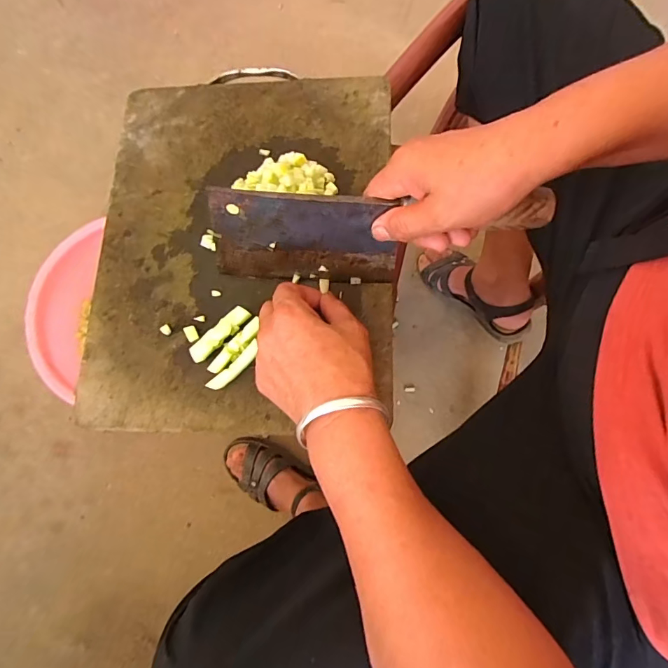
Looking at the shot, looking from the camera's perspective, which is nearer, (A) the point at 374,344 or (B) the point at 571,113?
(B) the point at 571,113

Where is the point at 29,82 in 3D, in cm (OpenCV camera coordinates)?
(-65.5, -54.0, 91.3)

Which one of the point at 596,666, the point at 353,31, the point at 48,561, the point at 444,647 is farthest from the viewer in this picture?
the point at 353,31

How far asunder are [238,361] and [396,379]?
0.444 m

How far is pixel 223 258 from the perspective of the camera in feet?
1.194

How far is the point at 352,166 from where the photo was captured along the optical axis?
0.409 metres

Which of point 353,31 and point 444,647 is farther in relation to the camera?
point 353,31

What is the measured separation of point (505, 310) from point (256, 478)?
46.9 centimetres

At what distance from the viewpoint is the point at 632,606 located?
10.64 inches

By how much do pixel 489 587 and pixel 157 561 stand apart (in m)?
0.656

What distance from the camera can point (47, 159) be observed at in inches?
34.54

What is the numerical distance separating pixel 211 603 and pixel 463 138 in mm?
329

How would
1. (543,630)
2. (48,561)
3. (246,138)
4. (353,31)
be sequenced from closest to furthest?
1. (543,630)
2. (246,138)
3. (48,561)
4. (353,31)

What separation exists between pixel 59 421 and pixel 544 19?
0.924 metres

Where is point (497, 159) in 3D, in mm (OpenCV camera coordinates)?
(96, -103, 250)

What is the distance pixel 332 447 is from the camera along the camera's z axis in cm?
26.4

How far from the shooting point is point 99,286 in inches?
15.76

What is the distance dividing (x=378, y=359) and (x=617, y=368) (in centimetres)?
17.1

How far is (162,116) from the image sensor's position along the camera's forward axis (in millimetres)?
444

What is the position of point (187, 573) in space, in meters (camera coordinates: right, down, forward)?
(-0.237, 0.387, 0.687)

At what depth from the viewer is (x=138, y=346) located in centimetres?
38.3

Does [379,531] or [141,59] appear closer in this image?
[379,531]

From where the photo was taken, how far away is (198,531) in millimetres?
712
